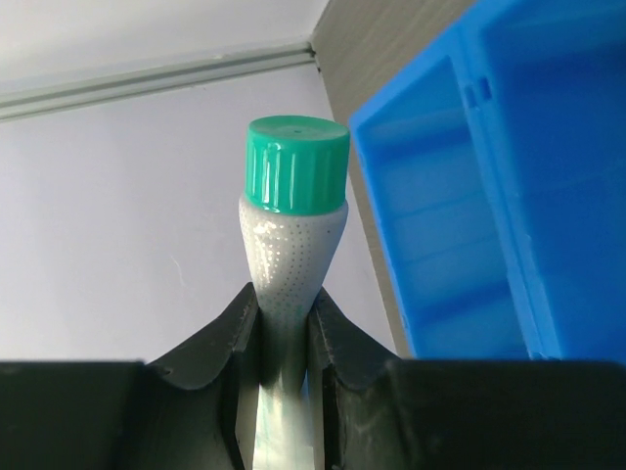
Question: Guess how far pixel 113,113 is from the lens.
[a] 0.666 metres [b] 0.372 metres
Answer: a

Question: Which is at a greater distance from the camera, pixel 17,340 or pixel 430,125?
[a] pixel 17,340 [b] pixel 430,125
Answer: a

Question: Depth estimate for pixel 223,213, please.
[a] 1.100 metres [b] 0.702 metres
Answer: b

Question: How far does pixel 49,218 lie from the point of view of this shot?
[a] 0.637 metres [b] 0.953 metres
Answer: a

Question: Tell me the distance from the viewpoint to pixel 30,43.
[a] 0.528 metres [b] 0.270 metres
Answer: a

